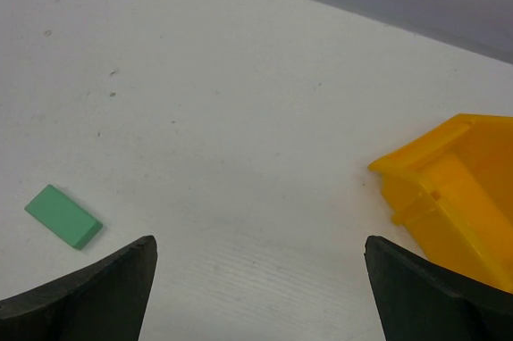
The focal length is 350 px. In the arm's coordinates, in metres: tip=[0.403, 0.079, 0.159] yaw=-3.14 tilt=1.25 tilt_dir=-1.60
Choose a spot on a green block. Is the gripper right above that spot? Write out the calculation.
Green block: at (52, 208)
Going straight down, the gripper lands at: (248, 283)
Error right in the picture: about -0.169 m
Error up in the picture: about 0.058 m
Picture right, in the arm's axes = (cos(yaw), sin(yaw)) = (cos(-3.14), sin(-3.14)) = (-1.000, -0.002)
Picture up, in the arm's axes = (-sin(yaw), cos(yaw)) = (0.002, -1.000)
Move = error right * picture right + error up * picture up = -0.169 * (-1.000, -0.002) + 0.058 * (0.002, -1.000) = (0.169, -0.058) m
New position = tip + move = (0.403, 0.079) + (0.169, -0.058) = (0.572, 0.021) m
Distance to move = sqrt(0.169^2 + (-0.058)^2) = 0.179 m
Lined up (within 0.02 m)? 0.179 >= 0.02, so no
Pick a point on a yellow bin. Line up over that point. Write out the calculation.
Yellow bin: at (466, 186)
Going straight down, the gripper lands at: (248, 283)
Error right in the picture: about 0.223 m
Error up in the picture: about 0.101 m
Picture right, in the arm's axes = (cos(yaw), sin(yaw)) = (cos(-3.14), sin(-3.14)) = (-1.000, -0.002)
Picture up, in the arm's axes = (-sin(yaw), cos(yaw)) = (0.002, -1.000)
Move = error right * picture right + error up * picture up = 0.223 * (-1.000, -0.002) + 0.101 * (0.002, -1.000) = (-0.223, -0.101) m
New position = tip + move = (0.403, 0.079) + (-0.223, -0.101) = (0.180, -0.022) m
Distance to move = sqrt((-0.223)^2 + (-0.101)^2) = 0.245 m
Lined up to begin with (within 0.02 m)? 0.245 >= 0.02, so no
